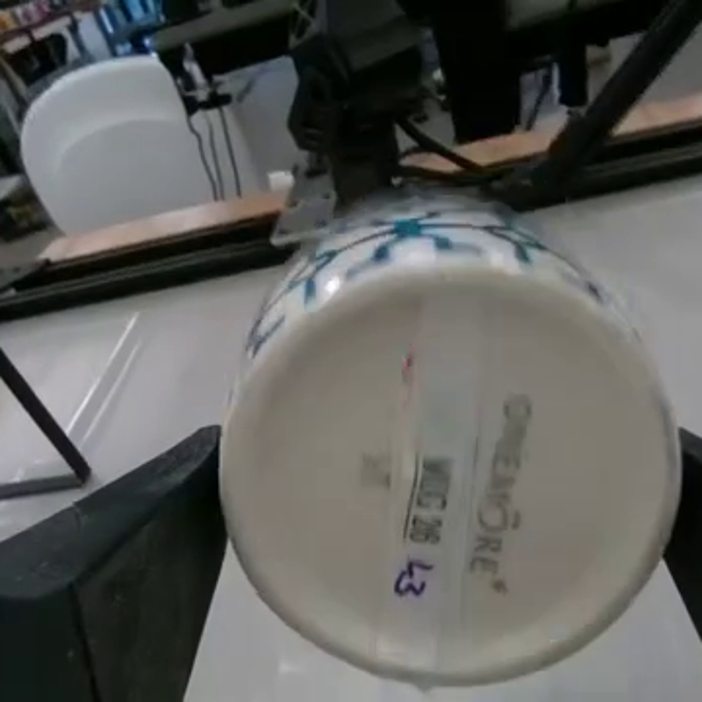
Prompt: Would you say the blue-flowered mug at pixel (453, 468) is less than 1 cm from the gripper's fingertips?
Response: No.

